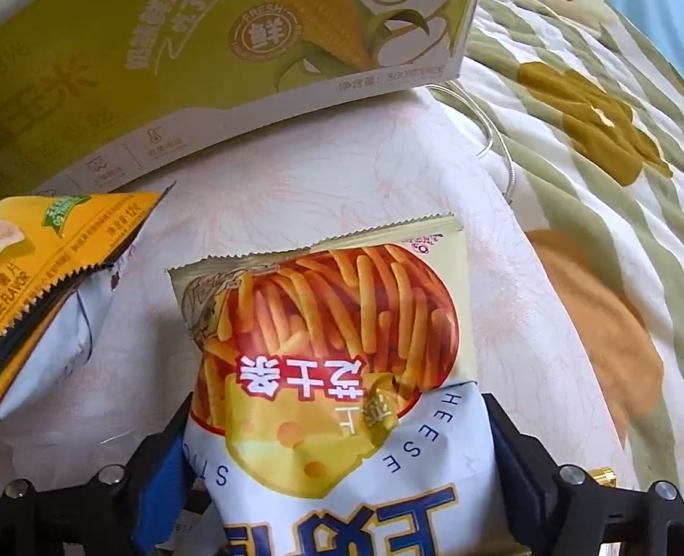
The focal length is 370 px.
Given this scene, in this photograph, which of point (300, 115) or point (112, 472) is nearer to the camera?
point (112, 472)

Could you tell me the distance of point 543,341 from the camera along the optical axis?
0.146 m

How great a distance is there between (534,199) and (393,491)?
0.372 m

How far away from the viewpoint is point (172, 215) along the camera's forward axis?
0.522ft

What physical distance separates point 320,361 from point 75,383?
0.124 metres

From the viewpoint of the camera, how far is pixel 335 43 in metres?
0.135

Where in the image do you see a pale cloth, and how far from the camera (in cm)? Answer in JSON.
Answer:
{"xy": [338, 180], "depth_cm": 16.5}

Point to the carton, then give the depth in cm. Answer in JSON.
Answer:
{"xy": [194, 42], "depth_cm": 10.8}

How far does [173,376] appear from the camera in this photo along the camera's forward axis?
0.441 feet

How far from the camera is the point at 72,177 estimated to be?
132 mm

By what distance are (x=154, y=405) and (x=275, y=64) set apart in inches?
5.86

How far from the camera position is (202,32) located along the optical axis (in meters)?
0.105

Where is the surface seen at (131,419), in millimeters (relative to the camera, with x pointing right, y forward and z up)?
(-87, 127, -57)

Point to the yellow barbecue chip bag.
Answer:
(21, 282)

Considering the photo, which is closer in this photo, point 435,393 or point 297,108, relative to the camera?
point 435,393

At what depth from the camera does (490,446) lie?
0.270 feet

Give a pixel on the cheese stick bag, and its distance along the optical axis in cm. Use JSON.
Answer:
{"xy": [338, 372], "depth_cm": 8.7}

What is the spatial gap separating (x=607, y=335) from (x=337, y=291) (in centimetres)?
37.1

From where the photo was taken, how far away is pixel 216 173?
167mm

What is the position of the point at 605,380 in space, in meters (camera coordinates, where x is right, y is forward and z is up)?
(0.279, 0.306, -0.103)
